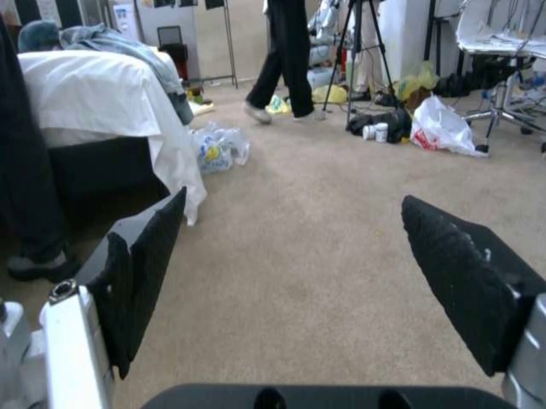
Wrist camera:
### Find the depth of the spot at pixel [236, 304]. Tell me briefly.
Relative to the camera, the spot at pixel [236, 304] sits at a depth of 86.5 cm.

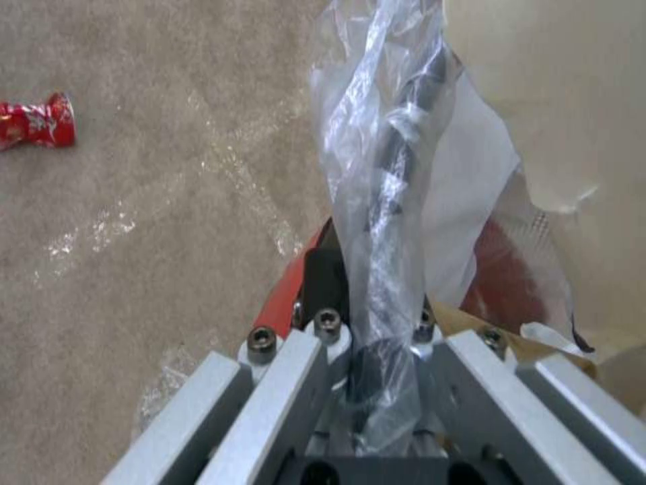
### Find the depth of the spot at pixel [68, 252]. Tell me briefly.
Relative to the camera, the spot at pixel [68, 252] sits at a depth of 43.2 cm.

